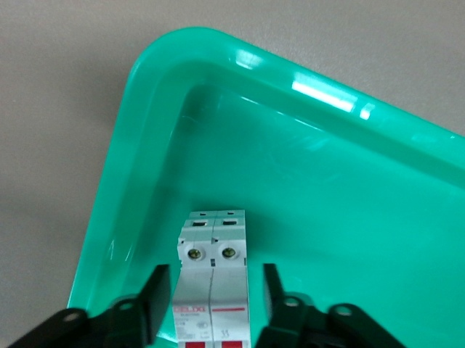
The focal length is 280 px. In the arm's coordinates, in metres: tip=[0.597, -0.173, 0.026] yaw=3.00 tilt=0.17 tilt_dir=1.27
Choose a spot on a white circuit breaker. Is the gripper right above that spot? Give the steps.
White circuit breaker: at (213, 279)
Where the gripper would land: (215, 277)
Error right in the image ≈ 0.002 m
Error up in the image ≈ 0.015 m
Image right, in the arm's axes = (cos(yaw), sin(yaw)) = (cos(3.00), sin(3.00)) = (-0.990, 0.141)
Image up, in the arm's axes = (-sin(yaw), cos(yaw)) = (-0.141, -0.990)
Move = error right × image right + error up × image up = 0.002 × (-0.990, 0.141) + 0.015 × (-0.141, -0.990) = (-0.004, -0.015) m
Goal = tip + move = (0.597, -0.173) + (-0.004, -0.015) = (0.593, -0.188) m
Length of the move = √((-0.004)² + (-0.015)²) = 0.016 m
Lined up (within 0.02 m)? 0.016 < 0.02, so yes
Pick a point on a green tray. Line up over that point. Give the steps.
Green tray: at (182, 62)
Where the gripper would land: (215, 277)
Error right in the image ≈ -0.013 m
Error up in the image ≈ 0.117 m
Image right, in the arm's axes = (cos(yaw), sin(yaw)) = (cos(3.00), sin(3.00)) = (-0.990, 0.141)
Image up, in the arm's axes = (-sin(yaw), cos(yaw)) = (-0.141, -0.990)
Move = error right × image right + error up × image up = -0.013 × (-0.990, 0.141) + 0.117 × (-0.141, -0.990) = (-0.004, -0.118) m
Goal = tip + move = (0.597, -0.173) + (-0.004, -0.118) = (0.593, -0.291) m
Length of the move = √((-0.004)² + (-0.118)²) = 0.118 m
Lined up before the move (within 0.02 m)? 0.118 ≥ 0.02, so no
